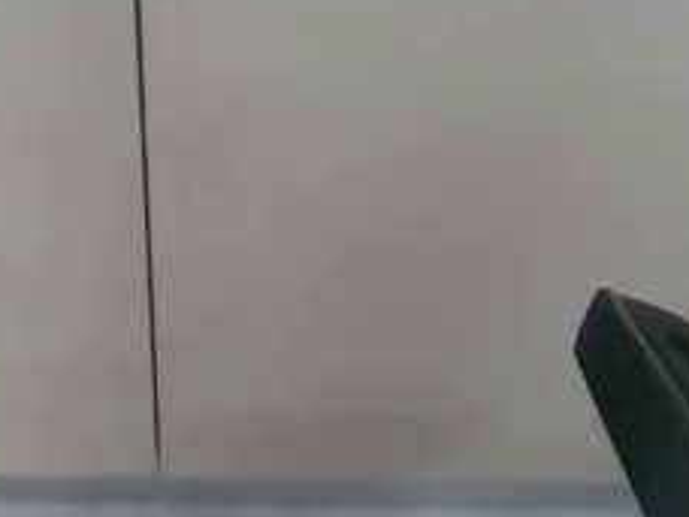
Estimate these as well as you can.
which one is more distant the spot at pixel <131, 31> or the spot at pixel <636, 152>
spot at pixel <636, 152>
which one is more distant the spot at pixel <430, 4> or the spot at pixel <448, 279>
spot at pixel <448, 279>
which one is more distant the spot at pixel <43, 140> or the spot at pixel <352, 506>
spot at pixel <352, 506>
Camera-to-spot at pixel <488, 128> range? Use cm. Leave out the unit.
55.3
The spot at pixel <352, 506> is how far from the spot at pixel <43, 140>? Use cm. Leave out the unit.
50.6
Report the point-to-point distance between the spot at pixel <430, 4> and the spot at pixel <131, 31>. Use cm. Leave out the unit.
14.3
